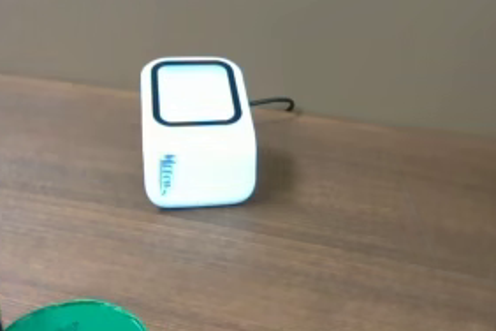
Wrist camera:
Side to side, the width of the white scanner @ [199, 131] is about 8.5cm.
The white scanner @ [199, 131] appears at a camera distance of 44.9cm.
